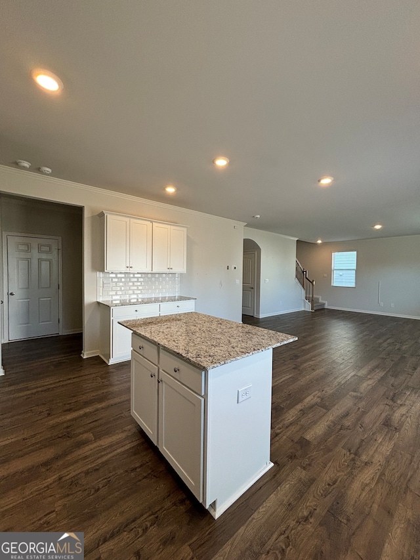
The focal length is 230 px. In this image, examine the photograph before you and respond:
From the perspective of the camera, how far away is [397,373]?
11.0 feet

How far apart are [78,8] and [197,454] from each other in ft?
8.12

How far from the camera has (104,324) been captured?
12.1 feet

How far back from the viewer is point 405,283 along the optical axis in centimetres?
768

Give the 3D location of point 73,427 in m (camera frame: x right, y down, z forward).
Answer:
(-1.24, 1.34, 2.08)

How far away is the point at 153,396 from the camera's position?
1742mm

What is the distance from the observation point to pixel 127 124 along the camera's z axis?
2039mm

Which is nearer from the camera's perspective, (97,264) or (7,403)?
(7,403)

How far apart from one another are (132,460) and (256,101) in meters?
2.89

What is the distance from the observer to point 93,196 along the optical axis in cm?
372

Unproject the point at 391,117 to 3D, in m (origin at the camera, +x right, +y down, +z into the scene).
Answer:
(1.49, -1.34, 1.88)

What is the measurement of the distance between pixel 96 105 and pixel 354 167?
283 cm

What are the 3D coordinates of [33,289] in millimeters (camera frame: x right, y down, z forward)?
(-3666, 204, 4719)

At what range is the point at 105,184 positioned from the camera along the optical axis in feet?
11.5

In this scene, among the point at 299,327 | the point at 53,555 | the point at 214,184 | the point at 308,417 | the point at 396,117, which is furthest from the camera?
the point at 299,327

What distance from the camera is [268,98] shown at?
1700mm

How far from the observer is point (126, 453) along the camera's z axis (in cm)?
179

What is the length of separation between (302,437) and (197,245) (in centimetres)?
399

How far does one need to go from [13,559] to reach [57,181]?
3.83 meters

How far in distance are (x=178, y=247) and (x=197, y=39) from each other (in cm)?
329

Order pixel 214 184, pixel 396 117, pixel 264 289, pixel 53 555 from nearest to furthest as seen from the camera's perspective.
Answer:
pixel 53 555 < pixel 396 117 < pixel 214 184 < pixel 264 289

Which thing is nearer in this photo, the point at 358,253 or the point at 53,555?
the point at 53,555

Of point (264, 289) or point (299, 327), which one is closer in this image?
point (299, 327)
